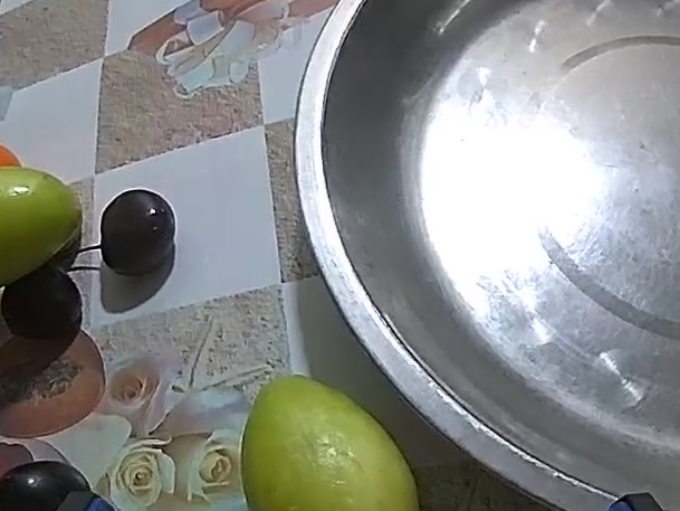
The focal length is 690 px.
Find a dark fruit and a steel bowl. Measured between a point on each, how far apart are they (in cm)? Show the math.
Dark fruit: at (137, 226), depth ~ 20.1 cm
Steel bowl: at (666, 206), depth ~ 19.1 cm
Difference across the image ~ 16.1 cm
Depth difference = 20.1 - 19.1 = 1.0 cm
Straight-line distance = sqrt(difference across the image**2 + depth difference**2) = sqrt(16.1**2 + 1.0**2) = 16.1 cm
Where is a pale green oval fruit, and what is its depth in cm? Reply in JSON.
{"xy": [324, 478], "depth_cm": 14.7}
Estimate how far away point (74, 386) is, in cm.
20.6
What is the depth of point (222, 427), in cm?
19.1
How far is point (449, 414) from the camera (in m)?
0.148
